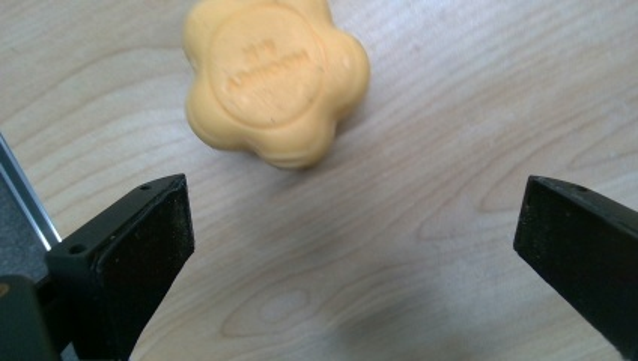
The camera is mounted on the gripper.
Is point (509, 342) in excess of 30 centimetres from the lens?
Nope.

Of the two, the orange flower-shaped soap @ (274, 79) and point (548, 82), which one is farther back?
Point (548, 82).

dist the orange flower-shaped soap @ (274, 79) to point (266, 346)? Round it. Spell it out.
Twelve centimetres.

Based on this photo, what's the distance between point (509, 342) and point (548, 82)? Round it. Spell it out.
Eleven centimetres.

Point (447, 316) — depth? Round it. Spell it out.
Fourteen centimetres.

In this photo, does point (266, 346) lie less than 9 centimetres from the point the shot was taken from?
Nope.

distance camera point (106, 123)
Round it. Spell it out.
Fourteen centimetres.

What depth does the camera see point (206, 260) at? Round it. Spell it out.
Fifteen centimetres.

